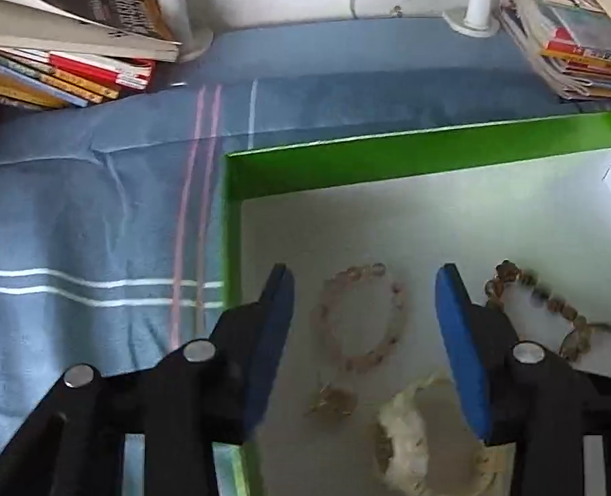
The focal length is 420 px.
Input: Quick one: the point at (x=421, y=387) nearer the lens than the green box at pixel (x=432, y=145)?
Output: yes
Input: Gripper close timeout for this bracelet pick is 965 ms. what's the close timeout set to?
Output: 965 ms
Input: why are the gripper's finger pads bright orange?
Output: The finger pads are blue, not orange.
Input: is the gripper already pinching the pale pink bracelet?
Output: No, fingers are open
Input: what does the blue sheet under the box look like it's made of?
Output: Woven fabric
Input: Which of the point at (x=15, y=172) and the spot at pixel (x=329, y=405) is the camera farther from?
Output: the point at (x=15, y=172)
